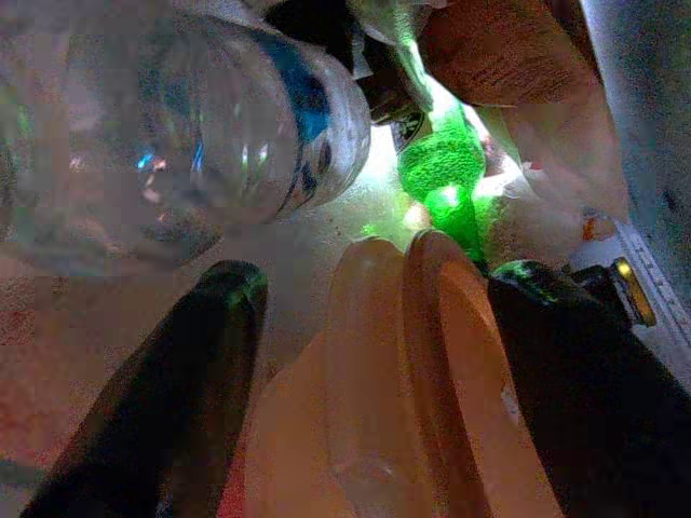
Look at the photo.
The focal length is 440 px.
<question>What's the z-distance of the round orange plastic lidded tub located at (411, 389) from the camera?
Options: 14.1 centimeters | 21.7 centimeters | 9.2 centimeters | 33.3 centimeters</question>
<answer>9.2 centimeters</answer>
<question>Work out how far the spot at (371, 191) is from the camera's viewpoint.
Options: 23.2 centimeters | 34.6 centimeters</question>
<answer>34.6 centimeters</answer>
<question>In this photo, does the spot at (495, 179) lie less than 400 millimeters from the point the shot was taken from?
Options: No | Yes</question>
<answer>Yes</answer>
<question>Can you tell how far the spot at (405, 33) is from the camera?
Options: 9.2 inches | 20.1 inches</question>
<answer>9.2 inches</answer>
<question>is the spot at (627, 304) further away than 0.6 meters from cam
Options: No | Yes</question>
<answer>No</answer>
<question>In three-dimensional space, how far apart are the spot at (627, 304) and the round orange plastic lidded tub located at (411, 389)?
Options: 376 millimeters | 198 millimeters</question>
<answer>376 millimeters</answer>
